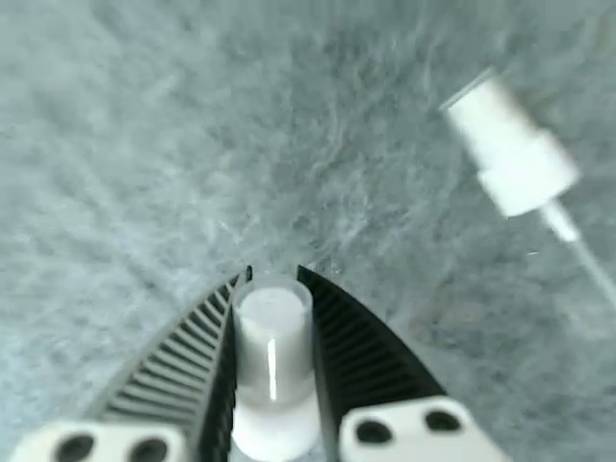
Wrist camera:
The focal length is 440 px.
I'm trying to figure out how much farther back the surface at (339,78) is than the surface at (153,363). Any idea? In mm, please. A rough figure will do. Answer in JSON. -> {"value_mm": 50}
How far away does the surface at (495,333) sit from the point where this was shot? In mm, please. A rough figure will do. Answer in JSON. -> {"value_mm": 167}
how far away is the surface at (218,197) from the camera in this shot
In mm, please. A rough figure will do. Answer in JSON. -> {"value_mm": 154}
Estimate the distance that separates the surface at (153,363) and the surface at (166,199). In mm, please. A rough figure will do. Answer in JSON. -> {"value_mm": 74}
What is the distance between the camera and the surface at (166,199)? In mm, please. A rough figure will do. Answer in JSON. -> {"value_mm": 154}
Along the viewing direction, how far away is the surface at (367,87)? In mm, please. A rough figure will do. Answer in JSON. -> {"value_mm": 144}
Report the point-to-point distance between the surface at (339,78) and the surface at (495,333). In mm, please. A rough figure will do. Answer in JSON. -> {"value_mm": 110}
What's the camera depth reading for the surface at (35,249)? In mm, please. A rough figure will do. Answer in JSON. -> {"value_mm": 159}
